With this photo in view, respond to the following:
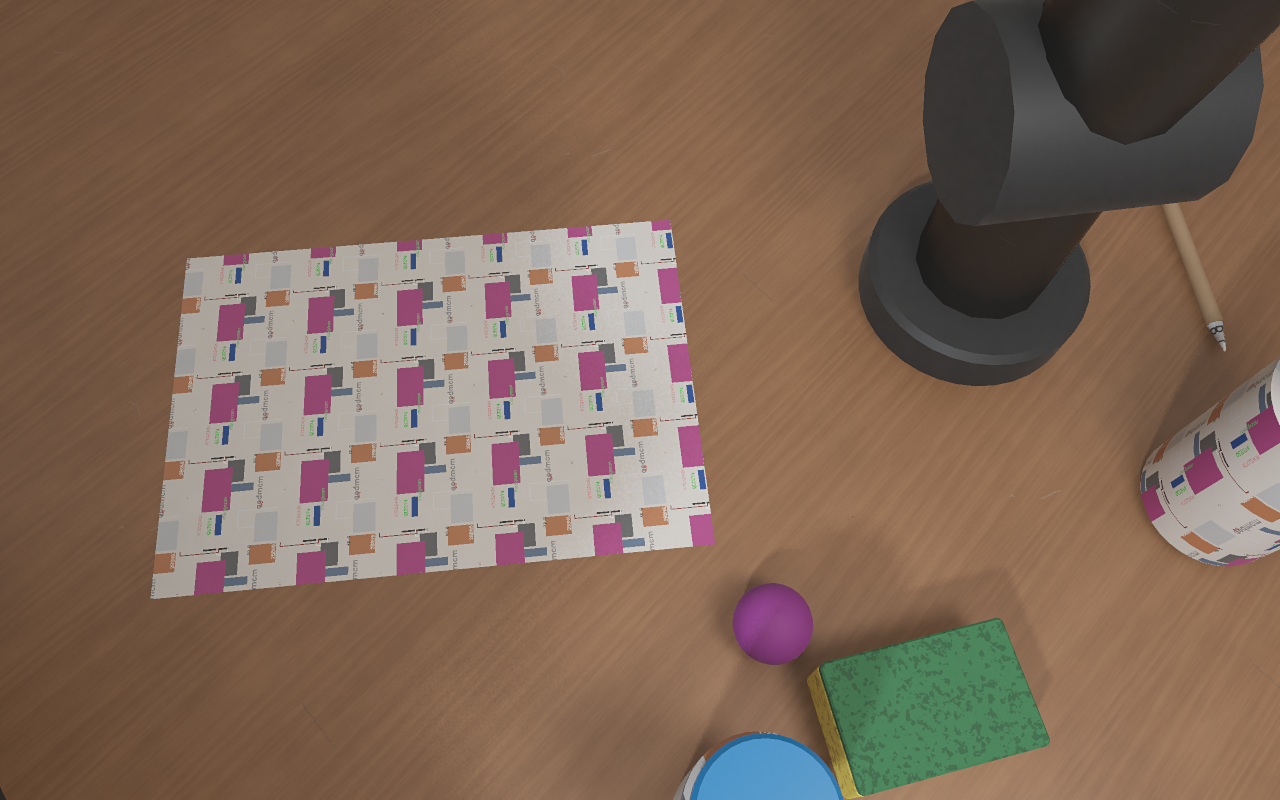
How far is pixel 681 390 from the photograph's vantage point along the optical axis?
0.56m

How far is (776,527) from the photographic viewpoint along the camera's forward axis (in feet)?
1.72

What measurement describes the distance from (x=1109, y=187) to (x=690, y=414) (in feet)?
0.79

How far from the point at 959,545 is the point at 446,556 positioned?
0.28 metres

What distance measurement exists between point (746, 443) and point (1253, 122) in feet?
0.91

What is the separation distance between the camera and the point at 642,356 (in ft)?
1.86

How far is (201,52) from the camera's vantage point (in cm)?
66.0

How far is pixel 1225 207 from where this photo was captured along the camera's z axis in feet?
2.02

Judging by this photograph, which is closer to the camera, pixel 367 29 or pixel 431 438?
pixel 431 438

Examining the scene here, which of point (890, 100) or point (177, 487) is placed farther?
point (890, 100)

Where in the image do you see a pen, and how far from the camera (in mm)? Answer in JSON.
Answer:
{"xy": [1195, 271], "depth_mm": 584}

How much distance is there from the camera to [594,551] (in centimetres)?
51.8

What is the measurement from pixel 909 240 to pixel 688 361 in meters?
0.14

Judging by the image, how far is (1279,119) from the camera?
644 millimetres

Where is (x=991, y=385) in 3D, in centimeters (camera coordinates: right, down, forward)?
(20.2, -0.8, 55.6)

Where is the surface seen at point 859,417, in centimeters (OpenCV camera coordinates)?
(12.5, 1.0, 55.2)

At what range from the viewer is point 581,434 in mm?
545
